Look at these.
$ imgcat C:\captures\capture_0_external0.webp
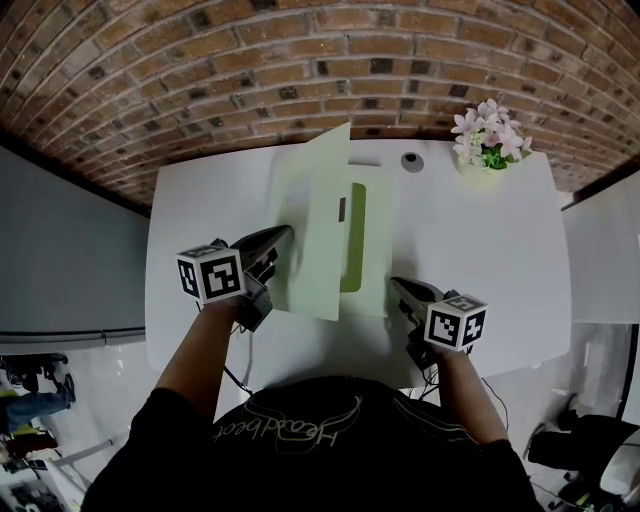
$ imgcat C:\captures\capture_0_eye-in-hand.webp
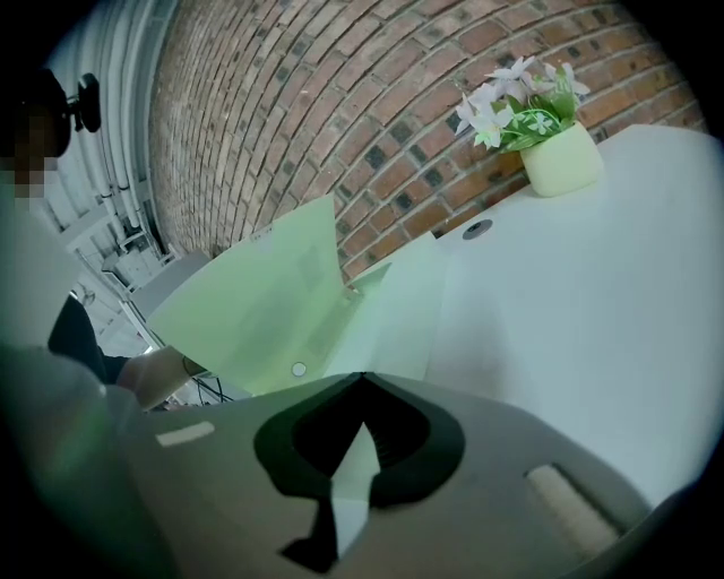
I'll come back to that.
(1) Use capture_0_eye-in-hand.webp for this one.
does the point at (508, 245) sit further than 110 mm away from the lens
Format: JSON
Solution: {"value": true}
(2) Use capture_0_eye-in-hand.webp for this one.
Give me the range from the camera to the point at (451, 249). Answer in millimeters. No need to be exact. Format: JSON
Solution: {"value_mm": 283}
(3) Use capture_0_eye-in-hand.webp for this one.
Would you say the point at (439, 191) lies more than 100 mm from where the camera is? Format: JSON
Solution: {"value": true}
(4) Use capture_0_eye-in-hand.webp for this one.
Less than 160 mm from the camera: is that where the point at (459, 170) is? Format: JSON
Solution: {"value": false}
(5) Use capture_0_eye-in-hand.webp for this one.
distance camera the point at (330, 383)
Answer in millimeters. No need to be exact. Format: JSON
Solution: {"value_mm": 94}
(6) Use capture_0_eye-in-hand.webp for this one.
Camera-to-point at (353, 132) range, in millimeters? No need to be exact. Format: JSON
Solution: {"value_mm": 302}
